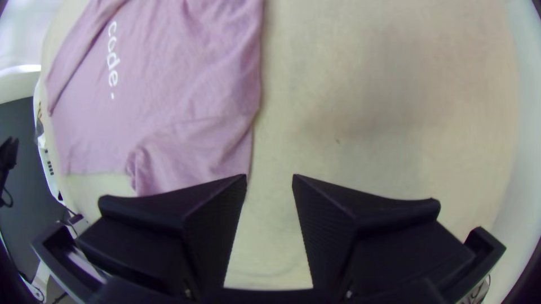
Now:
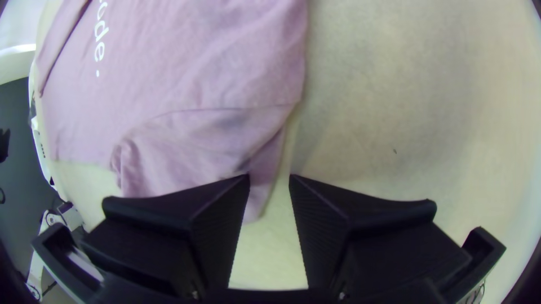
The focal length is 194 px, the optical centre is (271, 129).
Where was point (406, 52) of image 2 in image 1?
[338, 63]
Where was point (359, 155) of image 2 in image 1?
[308, 145]
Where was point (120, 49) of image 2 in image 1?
[131, 77]
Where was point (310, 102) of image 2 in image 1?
[267, 109]
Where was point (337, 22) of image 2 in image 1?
[282, 50]
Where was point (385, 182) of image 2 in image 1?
[336, 166]
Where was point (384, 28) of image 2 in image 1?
[318, 48]
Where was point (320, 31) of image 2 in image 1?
[271, 59]
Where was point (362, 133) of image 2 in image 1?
[308, 128]
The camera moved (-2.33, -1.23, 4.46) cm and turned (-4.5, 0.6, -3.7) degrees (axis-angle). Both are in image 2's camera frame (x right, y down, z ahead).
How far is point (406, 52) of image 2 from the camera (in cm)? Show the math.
Match in image 1: (338, 63)
Lens distortion: too large to triangulate
Depth ≈ 8.1 cm
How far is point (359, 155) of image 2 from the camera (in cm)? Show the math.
Match in image 1: (308, 145)
Lens distortion: too large to triangulate
Depth ≈ 10.2 cm
